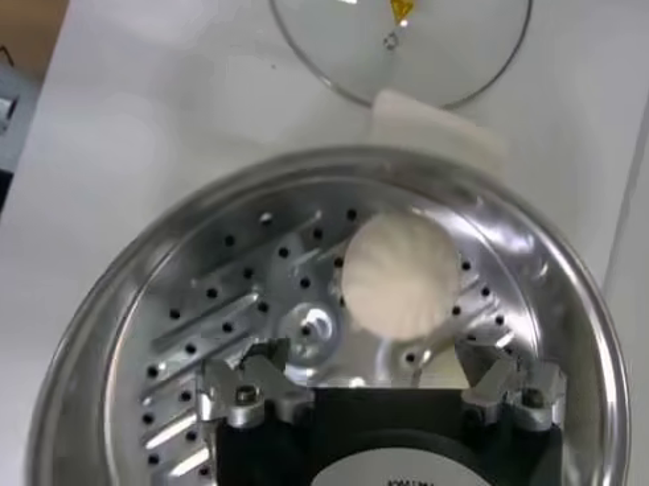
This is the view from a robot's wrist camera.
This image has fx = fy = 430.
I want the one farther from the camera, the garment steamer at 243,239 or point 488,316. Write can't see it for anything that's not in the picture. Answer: can't see it
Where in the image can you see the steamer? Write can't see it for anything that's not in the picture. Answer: 561,318
